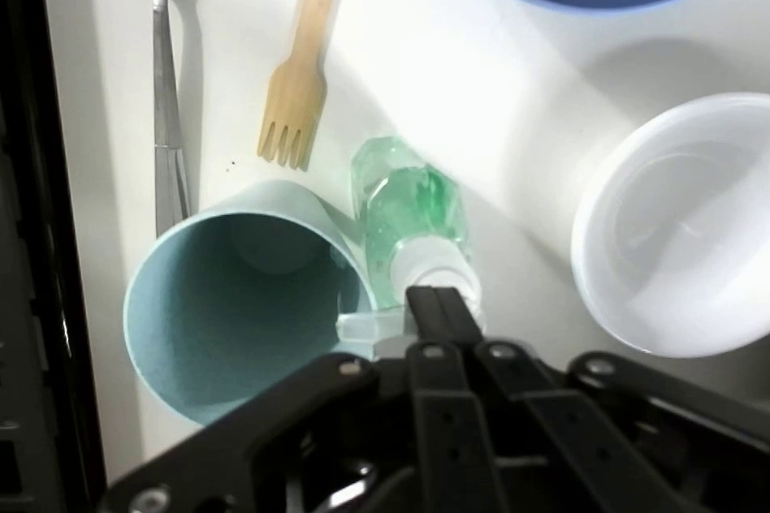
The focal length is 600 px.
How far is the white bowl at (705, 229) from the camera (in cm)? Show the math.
True span ~ 13.6 cm
Opposite edges: (706, 96), (706, 355)
Apparent span = 355 - 96 = 259 px
Distance from the camera = focal length * true span / apparent span = 600 * 13.6 / 259 = 31.5 cm
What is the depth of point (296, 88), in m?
0.305
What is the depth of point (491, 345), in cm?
13.0
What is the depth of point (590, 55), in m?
0.301
